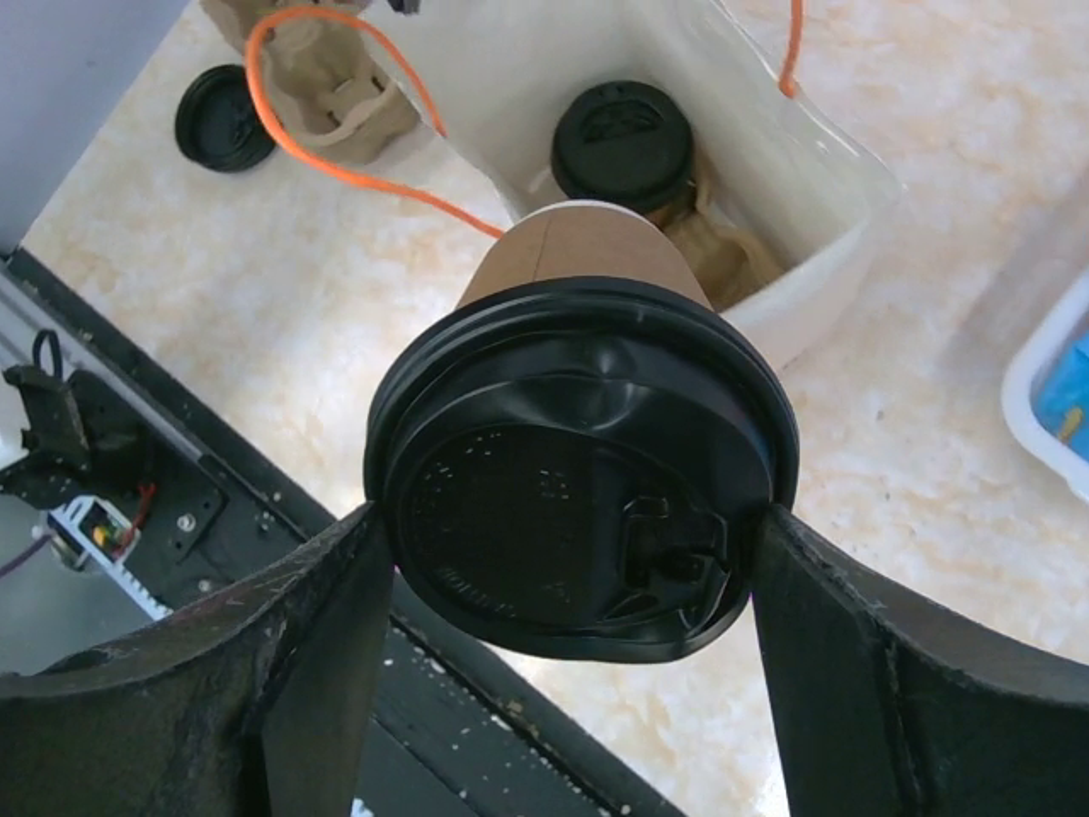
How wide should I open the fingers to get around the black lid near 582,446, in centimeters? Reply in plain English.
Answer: From the image, the width of the black lid near 582,446 is estimated at 8.3 cm.
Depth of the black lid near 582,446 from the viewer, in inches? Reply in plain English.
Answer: The black lid near 582,446 is at a depth of 5.0 in.
